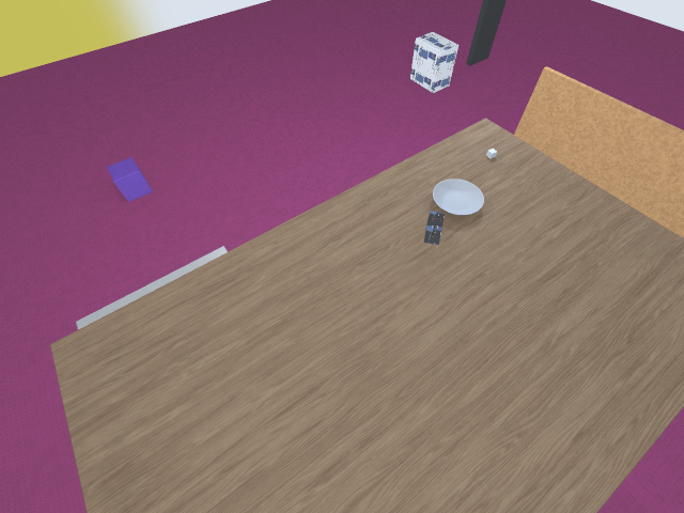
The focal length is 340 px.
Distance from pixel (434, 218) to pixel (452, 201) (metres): 0.138
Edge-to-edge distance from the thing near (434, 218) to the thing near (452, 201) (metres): 0.024
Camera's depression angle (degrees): 55
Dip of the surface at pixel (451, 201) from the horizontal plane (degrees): 0
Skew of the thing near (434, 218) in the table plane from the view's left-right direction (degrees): 75
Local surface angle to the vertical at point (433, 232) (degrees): 65
